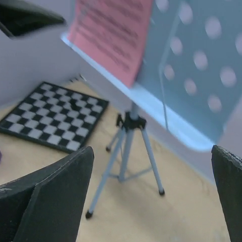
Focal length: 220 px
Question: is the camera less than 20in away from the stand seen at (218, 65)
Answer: yep

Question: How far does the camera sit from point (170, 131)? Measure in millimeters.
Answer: 326mm

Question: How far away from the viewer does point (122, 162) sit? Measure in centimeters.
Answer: 62.4cm

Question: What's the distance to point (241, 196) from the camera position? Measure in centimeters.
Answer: 9.2cm

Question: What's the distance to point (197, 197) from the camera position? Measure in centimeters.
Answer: 71.4cm

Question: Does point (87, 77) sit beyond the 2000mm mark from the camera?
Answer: nope

